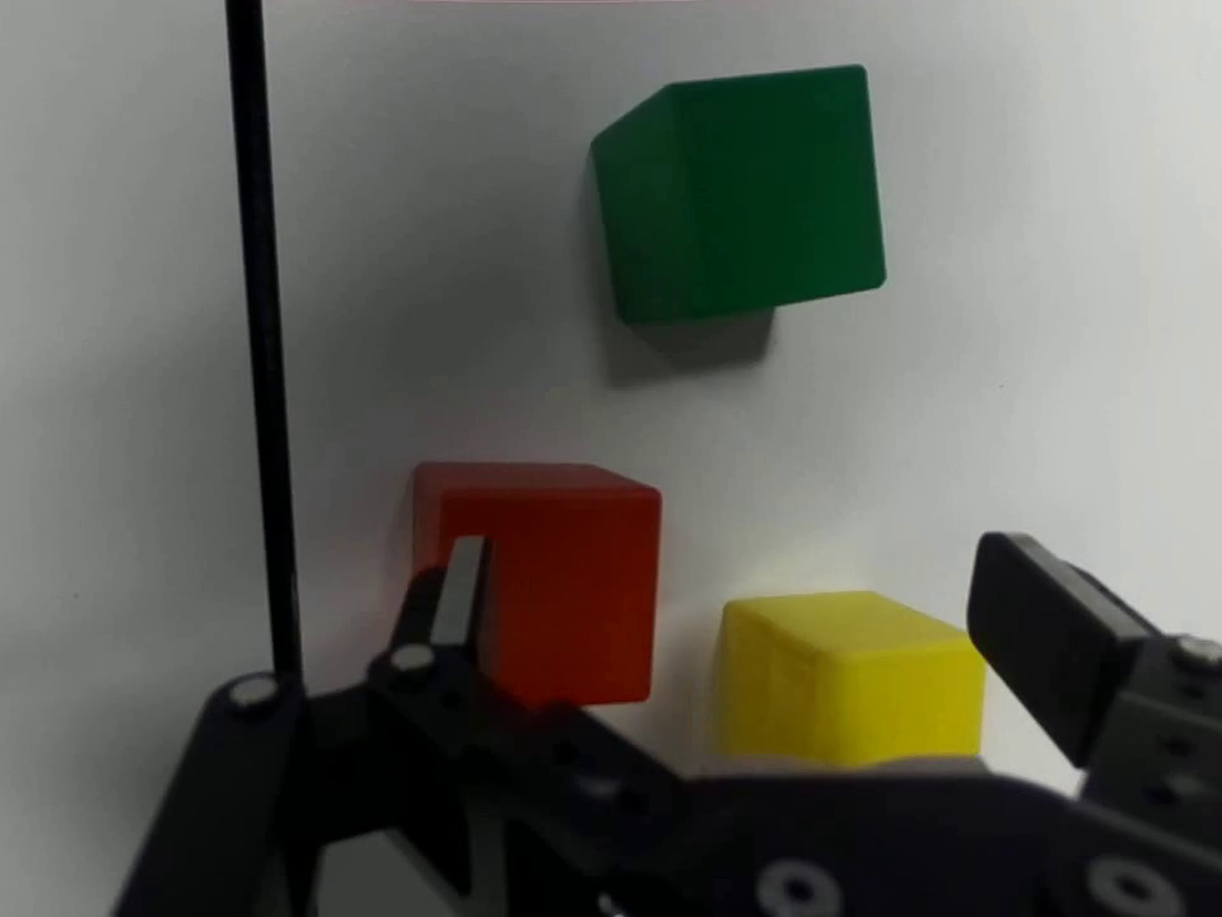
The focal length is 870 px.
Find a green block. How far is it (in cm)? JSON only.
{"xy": [737, 161], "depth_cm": 18.6}
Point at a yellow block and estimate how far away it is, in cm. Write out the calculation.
Pixel: (850, 676)
Edge pixels: (718, 673), (983, 684)
Apparent size = √((983 − 718)² + (684 − 673)²) = 265 px
Real size ≈ 6.9 cm
Distance from the camera = focal length × real size / apparent size = 870 × 6.9 / 265 = 22.7 cm
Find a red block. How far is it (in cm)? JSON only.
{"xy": [567, 517], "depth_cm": 18.4}
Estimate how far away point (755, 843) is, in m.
0.075
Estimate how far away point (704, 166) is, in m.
0.184
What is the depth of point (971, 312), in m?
0.266
